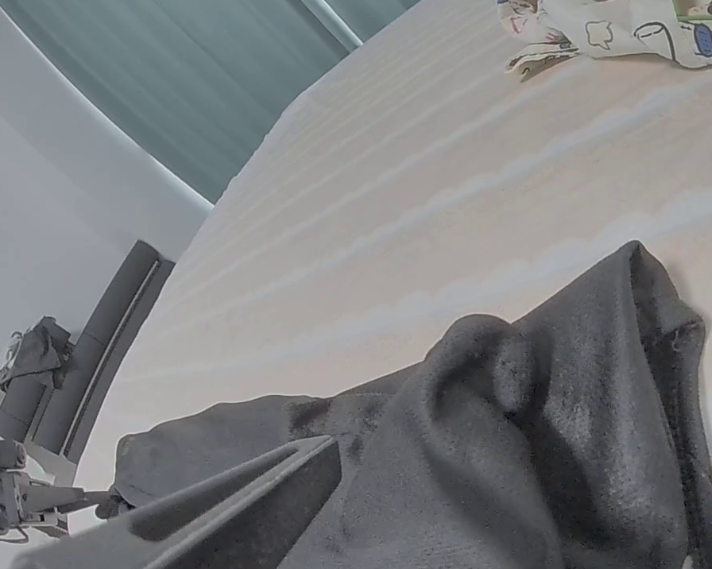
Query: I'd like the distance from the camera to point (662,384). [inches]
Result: I'd estimate 3.8 inches.
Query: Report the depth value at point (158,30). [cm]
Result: It's about 175.1 centimetres away.
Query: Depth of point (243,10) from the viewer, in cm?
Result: It's about 157.1 centimetres away.
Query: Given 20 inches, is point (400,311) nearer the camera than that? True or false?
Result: True
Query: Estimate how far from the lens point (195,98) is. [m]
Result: Around 2.038 metres.
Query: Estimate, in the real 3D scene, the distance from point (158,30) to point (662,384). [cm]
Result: That's roughly 228.6 centimetres.
